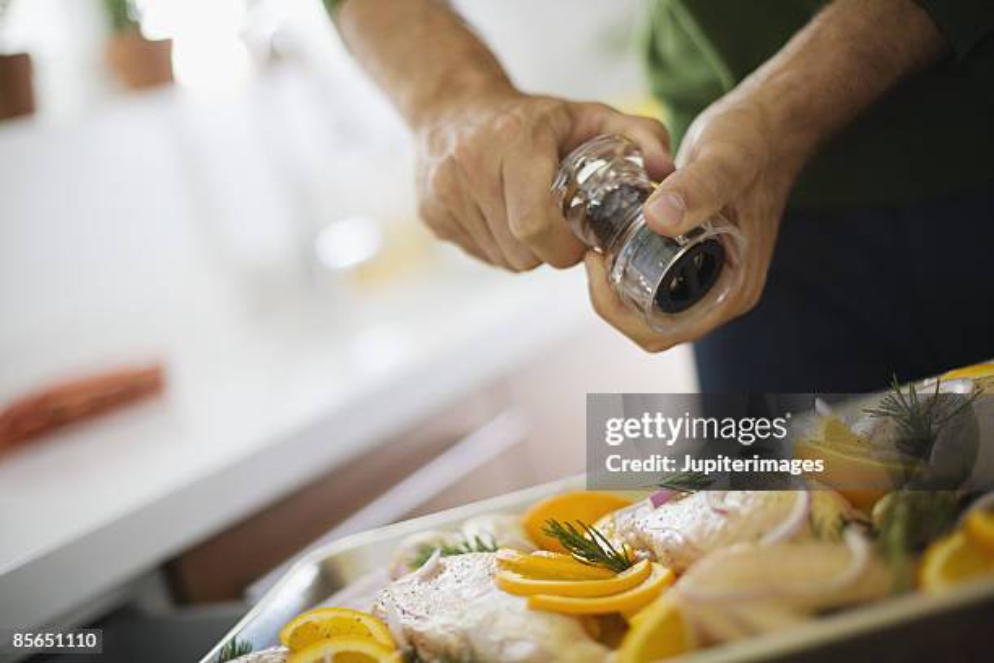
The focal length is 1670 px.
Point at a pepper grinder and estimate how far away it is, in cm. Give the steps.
Position in the image: (637, 247)
Endpoints: (567, 156), (712, 307)
Size in the image = √((712 − 567)² + (307 − 156)²) = 209 px
True size ≈ 12.1 cm
Distance from the camera = focal length × true size / size in the image = 1670 × 12.1 / 209 = 96.7 cm
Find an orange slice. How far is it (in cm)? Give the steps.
Position in the image: (574, 585)
Endpoints: (499, 587), (647, 577)
Size in the image = √((647 − 499)² + (587 − 577)²) = 148 px
True size ≈ 6.9 cm
Distance from the camera = focal length × true size / size in the image = 1670 × 6.9 / 148 = 77.9 cm
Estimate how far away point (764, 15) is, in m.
1.25
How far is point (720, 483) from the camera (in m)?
0.82
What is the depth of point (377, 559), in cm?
91.1
